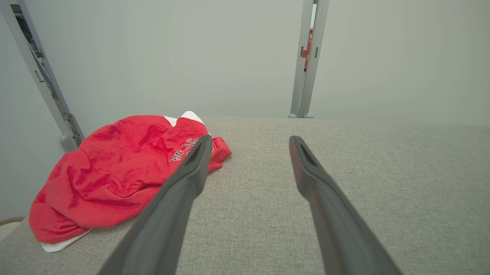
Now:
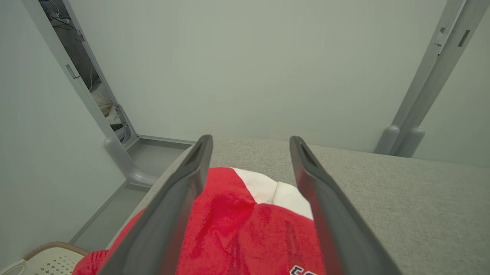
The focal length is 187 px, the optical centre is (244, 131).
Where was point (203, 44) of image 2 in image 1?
[150, 61]
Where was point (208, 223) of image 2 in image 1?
[145, 138]
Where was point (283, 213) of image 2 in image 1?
[183, 120]
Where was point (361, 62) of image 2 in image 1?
[260, 71]
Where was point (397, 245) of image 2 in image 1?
[248, 139]
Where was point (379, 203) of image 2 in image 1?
[246, 128]
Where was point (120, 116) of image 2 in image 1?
[71, 125]
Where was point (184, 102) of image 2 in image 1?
[135, 109]
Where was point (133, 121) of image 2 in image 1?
[85, 131]
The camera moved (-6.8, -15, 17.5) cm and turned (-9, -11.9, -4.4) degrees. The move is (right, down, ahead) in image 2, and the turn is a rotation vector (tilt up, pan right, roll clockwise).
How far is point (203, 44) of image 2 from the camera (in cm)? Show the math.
Same point in image 1: (150, 61)
Lens distortion: small
Without the rotation = (150, 61) rotated by (9, 11.9, 4.4) degrees = (196, 26)
Shift in y = 26 - 44 = -18 px
Pixels from centre = 26 - 131 = -105 px
Depth = (focal length × move down - pixels from centre × move ahead) / shift = (187 × (-15) - (-105) × 17.5) / (-18) = (-2805 - (-1837.5)) / (-18) = -967.5 / (-18) = 53.8 cm
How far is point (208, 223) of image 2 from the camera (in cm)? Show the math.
Same point in image 1: (145, 138)
Lens distortion: small
Without the rotation = (145, 138) rotated by (9, 11.9, 4.4) degrees = (191, 103)
Shift in y = 103 - 223 = -120 px
Pixels from centre = 103 - 131 = -28 px
Depth = (focal length × move down - pixels from centre × move ahead) / shift = (187 × (-15) - (-28) × 17.5) / (-120) = (-2805 - (-490)) / (-120) = -2315 / (-120) = 19.3 cm
